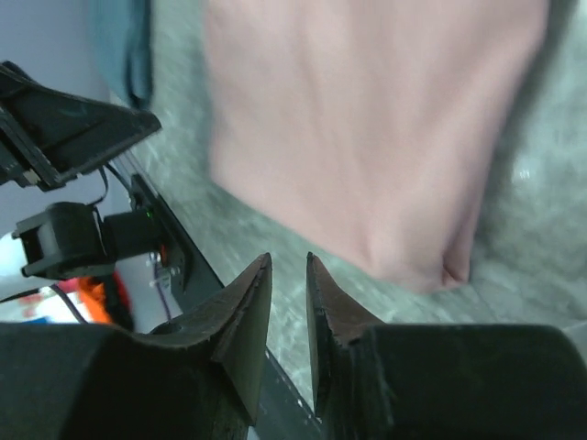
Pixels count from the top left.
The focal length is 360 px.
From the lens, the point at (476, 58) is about 130 millimetres away.
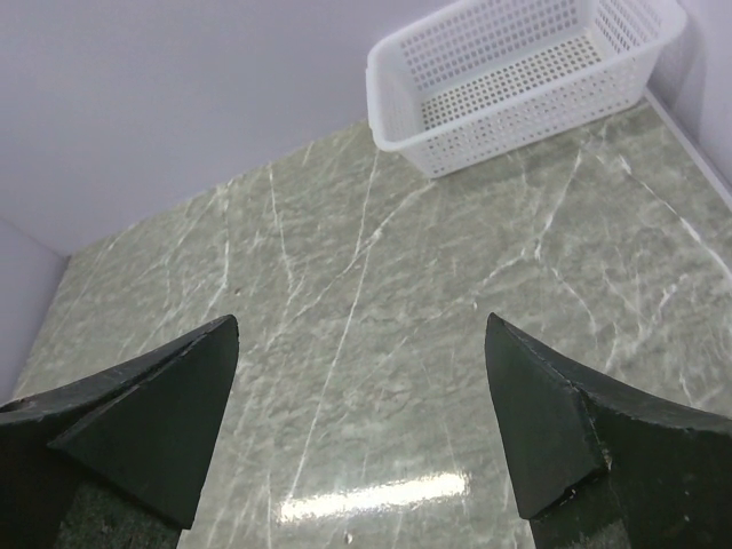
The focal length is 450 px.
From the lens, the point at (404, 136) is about 611 millimetres away.
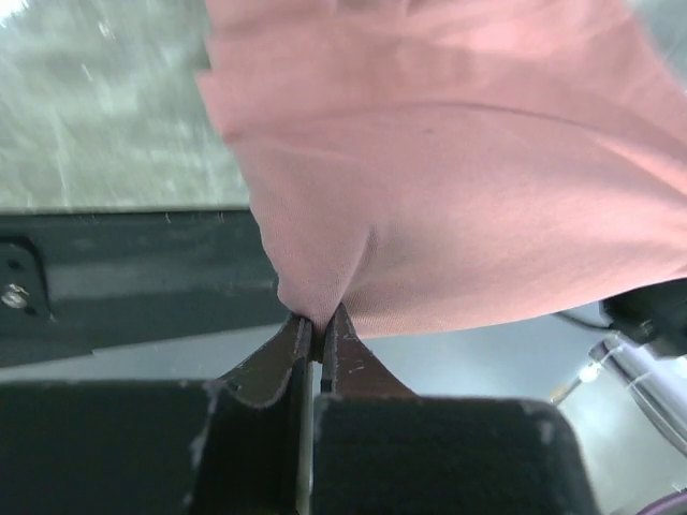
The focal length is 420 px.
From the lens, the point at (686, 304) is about 355 millimetres away.
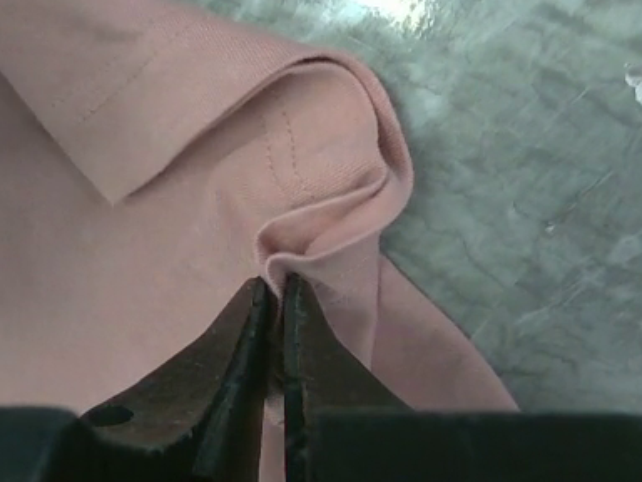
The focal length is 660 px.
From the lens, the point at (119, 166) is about 149 millimetres away.
